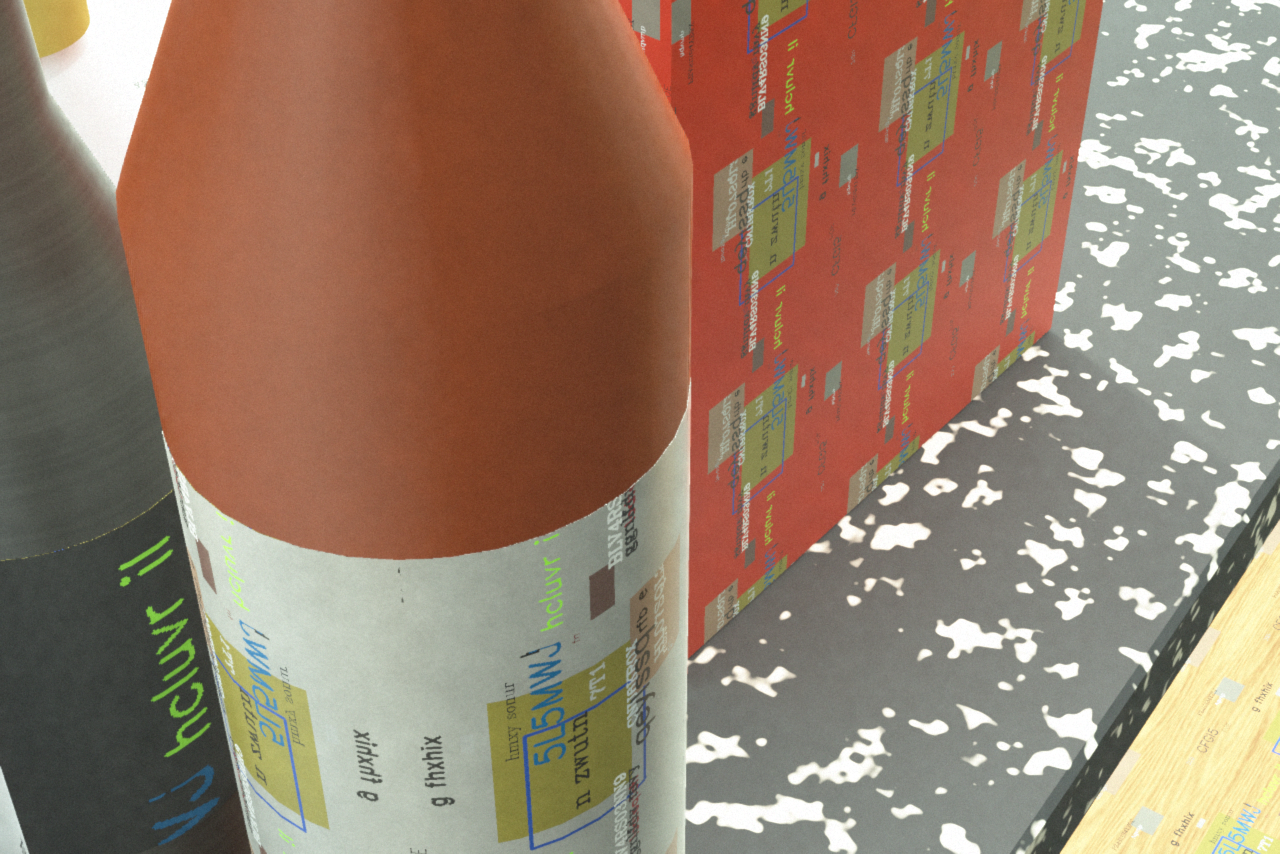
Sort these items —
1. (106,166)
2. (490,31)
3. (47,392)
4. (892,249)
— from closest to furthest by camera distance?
1. (490,31)
2. (47,392)
3. (106,166)
4. (892,249)

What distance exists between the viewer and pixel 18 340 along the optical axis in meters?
0.285

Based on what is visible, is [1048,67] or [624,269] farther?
[1048,67]

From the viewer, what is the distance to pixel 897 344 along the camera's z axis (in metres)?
0.462

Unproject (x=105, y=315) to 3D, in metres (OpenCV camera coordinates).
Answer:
(-0.081, -0.017, 0.293)

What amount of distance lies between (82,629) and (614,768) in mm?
91

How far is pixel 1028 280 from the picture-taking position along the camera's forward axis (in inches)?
20.09

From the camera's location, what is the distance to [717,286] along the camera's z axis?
1.257 ft

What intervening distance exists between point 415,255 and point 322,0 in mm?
31

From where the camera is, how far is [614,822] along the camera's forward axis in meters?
0.301

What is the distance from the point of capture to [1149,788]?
1620mm

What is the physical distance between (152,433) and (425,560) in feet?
0.246

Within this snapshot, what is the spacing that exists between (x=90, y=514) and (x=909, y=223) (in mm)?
210

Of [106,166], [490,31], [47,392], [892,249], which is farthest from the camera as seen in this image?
[892,249]

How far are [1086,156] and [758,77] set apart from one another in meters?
0.273

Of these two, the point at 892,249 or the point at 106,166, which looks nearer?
the point at 106,166

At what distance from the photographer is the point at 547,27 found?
0.745 feet

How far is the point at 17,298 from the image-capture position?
0.283 m

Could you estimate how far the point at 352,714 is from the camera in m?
0.272

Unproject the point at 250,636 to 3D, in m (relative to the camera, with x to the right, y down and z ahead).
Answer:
(-0.055, 0.029, 0.272)

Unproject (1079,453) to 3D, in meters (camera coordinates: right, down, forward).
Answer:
(0.113, 0.007, 0.498)

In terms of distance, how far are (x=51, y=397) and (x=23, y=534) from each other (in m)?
0.025
